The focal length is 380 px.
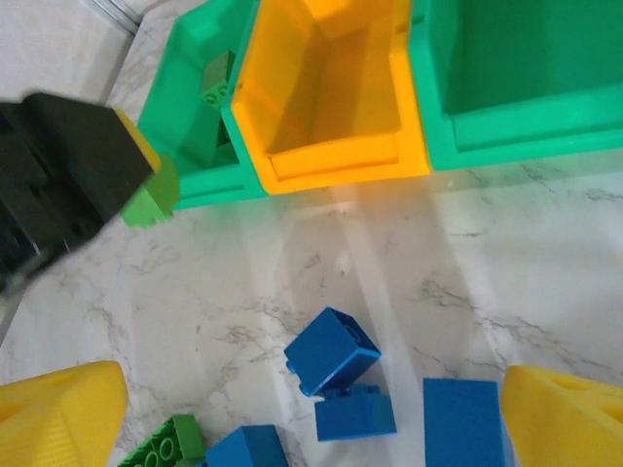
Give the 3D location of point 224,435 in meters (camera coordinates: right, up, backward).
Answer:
(-0.060, -0.137, -0.262)

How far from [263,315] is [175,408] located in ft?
0.340

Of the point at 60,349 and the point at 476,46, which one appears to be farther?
the point at 60,349

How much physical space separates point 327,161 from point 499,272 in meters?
0.121

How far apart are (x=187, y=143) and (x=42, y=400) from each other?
315 mm

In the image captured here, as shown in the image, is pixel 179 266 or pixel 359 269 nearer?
pixel 359 269

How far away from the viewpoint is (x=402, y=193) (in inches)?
10.02

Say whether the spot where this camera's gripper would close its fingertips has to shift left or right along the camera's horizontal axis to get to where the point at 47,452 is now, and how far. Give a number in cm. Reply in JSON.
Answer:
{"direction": "left", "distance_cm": 4.8}

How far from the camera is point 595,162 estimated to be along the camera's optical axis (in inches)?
7.81

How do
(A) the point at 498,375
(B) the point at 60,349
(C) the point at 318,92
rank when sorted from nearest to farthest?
(A) the point at 498,375 < (C) the point at 318,92 < (B) the point at 60,349

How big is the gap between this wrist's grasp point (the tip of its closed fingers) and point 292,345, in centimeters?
13.2

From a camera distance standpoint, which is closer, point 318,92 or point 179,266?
point 318,92

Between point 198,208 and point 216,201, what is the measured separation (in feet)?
0.206

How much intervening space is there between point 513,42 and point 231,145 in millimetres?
226

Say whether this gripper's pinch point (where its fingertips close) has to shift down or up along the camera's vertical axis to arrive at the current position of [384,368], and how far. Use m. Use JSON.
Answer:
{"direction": "down", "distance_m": 0.040}

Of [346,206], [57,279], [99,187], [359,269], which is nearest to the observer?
[99,187]

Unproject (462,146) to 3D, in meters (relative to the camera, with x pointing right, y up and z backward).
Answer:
(0.080, 0.047, -0.200)

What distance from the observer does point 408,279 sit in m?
0.231

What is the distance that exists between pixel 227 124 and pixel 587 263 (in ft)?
0.743

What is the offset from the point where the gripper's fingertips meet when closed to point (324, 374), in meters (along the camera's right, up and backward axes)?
(0.007, -0.038, -0.112)

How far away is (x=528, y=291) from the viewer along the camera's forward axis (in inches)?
7.64

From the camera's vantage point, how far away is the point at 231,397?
0.271m

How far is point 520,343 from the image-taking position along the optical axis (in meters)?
0.188

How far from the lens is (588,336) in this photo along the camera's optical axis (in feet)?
0.572

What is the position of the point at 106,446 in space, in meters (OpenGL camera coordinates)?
(-0.047, -0.048, -0.086)

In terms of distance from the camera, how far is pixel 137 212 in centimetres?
21.9

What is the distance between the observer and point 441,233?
23.0cm
